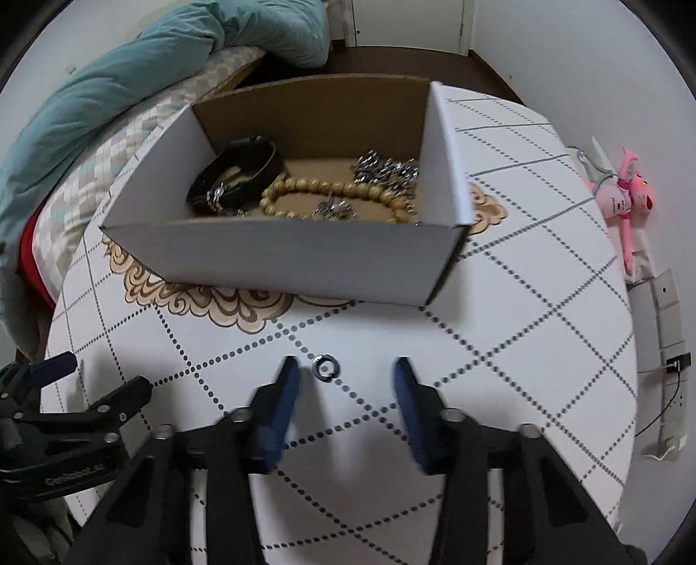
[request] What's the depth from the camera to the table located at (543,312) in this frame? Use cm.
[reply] 13.3 centimetres.
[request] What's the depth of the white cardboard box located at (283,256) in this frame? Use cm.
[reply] 11.0 centimetres.
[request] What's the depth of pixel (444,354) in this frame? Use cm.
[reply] 13.1 centimetres.
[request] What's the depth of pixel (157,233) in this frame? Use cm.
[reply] 9.9 centimetres.
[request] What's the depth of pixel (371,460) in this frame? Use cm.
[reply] 11.4 centimetres.
